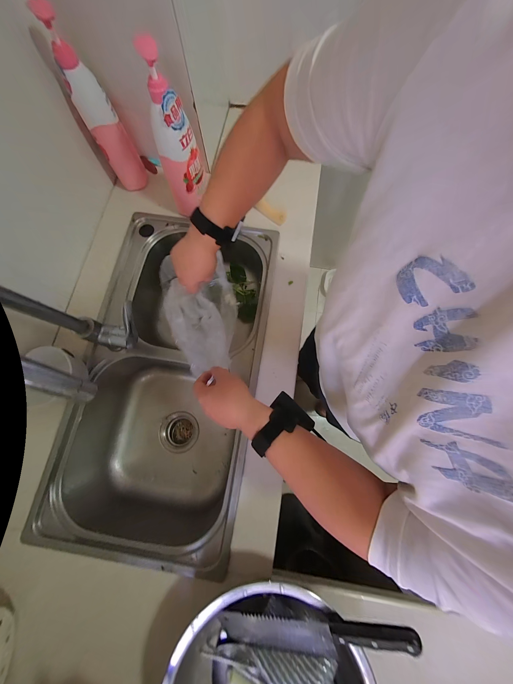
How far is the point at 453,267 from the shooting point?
0.489 feet

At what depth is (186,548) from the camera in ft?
1.348

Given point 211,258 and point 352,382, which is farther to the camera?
point 211,258

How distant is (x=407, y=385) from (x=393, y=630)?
359 millimetres

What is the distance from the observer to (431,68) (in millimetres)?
128

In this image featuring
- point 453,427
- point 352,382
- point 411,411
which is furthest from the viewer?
point 352,382

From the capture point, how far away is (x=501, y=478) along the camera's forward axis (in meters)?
0.137

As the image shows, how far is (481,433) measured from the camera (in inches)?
5.61

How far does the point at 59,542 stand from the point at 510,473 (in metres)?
0.643

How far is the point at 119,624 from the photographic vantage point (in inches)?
18.41

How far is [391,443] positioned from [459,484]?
0.157 feet

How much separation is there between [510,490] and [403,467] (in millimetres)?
61

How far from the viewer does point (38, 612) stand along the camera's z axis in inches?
17.96

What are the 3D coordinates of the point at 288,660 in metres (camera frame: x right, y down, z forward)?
(0.050, 0.498, 0.340)

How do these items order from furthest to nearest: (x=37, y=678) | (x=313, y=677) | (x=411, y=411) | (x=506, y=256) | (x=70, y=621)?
(x=70, y=621) → (x=37, y=678) → (x=313, y=677) → (x=411, y=411) → (x=506, y=256)

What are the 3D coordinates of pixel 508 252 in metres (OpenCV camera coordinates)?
(0.146, -0.052, 0.126)

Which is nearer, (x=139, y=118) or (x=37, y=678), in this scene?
(x=37, y=678)

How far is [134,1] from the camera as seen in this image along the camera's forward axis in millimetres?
441

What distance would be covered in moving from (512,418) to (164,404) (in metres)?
0.690

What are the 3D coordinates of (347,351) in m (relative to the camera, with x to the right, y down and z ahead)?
(0.100, 0.011, 0.239)

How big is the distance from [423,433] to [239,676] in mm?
514

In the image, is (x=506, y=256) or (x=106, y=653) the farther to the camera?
(x=106, y=653)

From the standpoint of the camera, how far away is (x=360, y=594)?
0.406m
